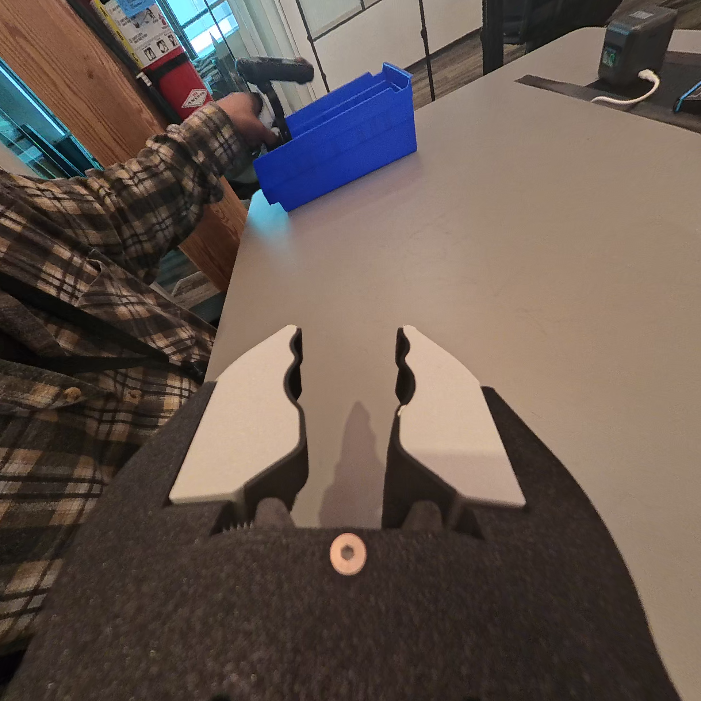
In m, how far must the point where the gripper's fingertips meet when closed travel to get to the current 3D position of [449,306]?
0.169

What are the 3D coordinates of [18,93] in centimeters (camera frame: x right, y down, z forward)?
(-307.6, -238.5, 272.8)

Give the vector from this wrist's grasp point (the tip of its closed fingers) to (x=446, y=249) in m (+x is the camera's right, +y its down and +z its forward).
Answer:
(0.108, -0.104, 0.188)

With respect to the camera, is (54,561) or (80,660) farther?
(54,561)

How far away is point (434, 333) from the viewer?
0.268 meters

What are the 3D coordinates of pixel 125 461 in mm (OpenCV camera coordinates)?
(-233, 115, 304)

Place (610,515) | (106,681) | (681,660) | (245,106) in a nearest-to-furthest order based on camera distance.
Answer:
(106,681) < (681,660) < (610,515) < (245,106)

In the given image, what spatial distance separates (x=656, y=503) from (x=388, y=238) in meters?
0.346

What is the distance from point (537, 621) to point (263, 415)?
67mm

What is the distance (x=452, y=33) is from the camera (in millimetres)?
3757

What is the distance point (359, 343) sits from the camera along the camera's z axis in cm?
29.5

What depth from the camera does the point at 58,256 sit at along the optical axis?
0.315 m

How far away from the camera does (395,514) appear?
191 mm

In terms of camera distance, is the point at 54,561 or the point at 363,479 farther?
the point at 54,561

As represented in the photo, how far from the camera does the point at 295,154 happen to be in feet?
1.614

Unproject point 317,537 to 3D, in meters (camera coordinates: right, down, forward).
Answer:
(-0.006, 0.032, 0.051)

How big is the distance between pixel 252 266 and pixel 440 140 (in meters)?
0.390

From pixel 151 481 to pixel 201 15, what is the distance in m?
5.386

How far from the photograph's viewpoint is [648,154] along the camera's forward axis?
30.2 centimetres

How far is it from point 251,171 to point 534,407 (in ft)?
8.447

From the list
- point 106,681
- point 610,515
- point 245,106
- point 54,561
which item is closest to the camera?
point 106,681

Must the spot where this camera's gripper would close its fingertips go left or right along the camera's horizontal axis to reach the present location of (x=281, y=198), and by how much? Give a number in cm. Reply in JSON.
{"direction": "left", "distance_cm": 12.8}

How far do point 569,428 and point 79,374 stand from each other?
1.352ft

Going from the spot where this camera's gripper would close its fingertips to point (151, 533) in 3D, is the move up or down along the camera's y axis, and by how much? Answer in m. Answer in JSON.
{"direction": "down", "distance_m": 0.044}

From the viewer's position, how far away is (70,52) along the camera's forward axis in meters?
0.545

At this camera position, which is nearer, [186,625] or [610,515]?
[186,625]

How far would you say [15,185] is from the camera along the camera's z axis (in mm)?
336
